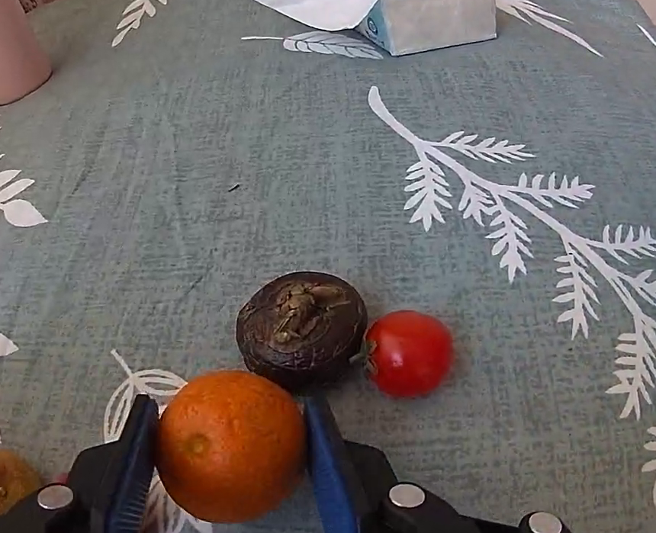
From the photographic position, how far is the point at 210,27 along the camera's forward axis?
34.8 cm

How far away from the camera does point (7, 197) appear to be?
23.0 cm

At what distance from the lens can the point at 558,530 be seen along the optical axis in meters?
0.069

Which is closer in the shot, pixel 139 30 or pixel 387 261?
pixel 387 261

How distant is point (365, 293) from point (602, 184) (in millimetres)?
139

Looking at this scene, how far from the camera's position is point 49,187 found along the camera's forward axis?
23.0 centimetres

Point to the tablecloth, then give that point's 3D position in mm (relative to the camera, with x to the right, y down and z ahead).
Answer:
(155,189), at (-84, -39, 221)

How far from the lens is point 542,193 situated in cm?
19.9

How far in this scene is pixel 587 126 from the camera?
23.1cm

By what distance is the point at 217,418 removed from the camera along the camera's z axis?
102mm

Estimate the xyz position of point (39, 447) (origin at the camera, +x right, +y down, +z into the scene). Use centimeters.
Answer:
(-10.0, 6.5, 13.5)

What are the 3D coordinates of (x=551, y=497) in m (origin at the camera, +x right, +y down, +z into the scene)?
(0.071, 0.067, 0.119)

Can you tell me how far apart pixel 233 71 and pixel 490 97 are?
162 millimetres

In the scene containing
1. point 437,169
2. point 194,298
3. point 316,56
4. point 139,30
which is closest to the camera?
point 194,298

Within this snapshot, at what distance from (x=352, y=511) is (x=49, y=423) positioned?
124 mm

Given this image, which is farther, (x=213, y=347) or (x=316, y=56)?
(x=316, y=56)

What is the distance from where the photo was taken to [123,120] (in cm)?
26.3

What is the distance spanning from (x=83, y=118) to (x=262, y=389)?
0.820ft
